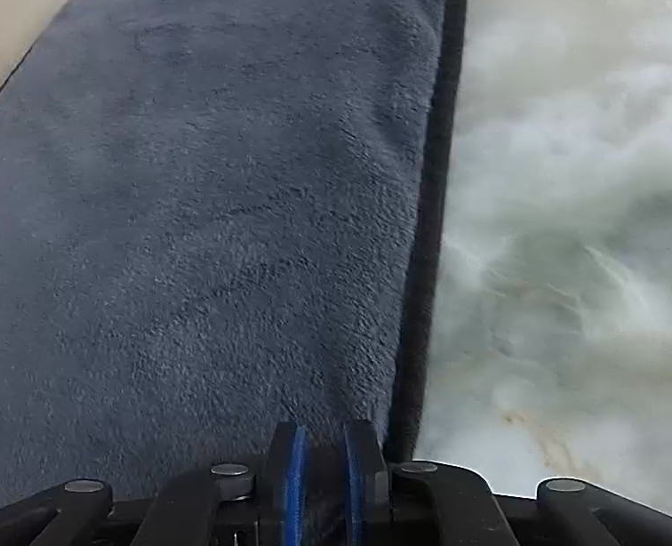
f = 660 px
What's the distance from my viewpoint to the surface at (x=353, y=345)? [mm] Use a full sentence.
The camera is separated from the surface at (x=353, y=345) by 192 mm.

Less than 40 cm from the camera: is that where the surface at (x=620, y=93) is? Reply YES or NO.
YES

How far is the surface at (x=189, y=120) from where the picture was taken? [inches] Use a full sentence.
The camera is separated from the surface at (x=189, y=120) by 11.1 in.

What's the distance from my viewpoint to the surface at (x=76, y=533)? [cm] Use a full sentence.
The surface at (x=76, y=533) is at a depth of 7.3 cm.

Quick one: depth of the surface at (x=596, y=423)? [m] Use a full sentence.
From where the picture was taken, the surface at (x=596, y=423) is about 0.162 m away.

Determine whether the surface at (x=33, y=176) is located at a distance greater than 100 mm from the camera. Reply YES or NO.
YES

